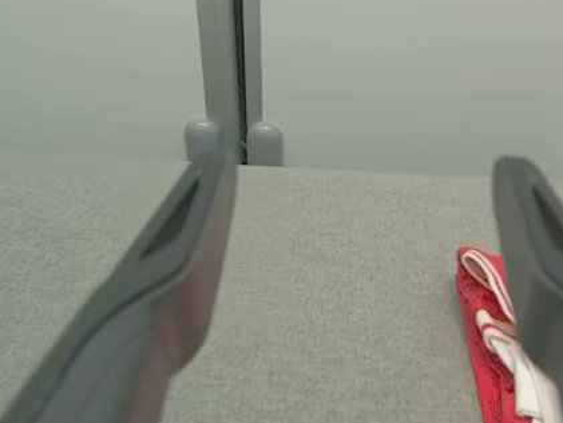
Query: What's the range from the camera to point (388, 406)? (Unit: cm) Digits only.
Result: 28.5
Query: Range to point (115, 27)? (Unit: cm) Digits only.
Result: 69.5
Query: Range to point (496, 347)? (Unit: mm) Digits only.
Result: 285
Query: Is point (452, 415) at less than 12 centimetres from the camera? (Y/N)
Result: N
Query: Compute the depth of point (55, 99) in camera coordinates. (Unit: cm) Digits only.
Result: 76.0
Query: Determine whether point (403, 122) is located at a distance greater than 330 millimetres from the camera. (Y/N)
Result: Y
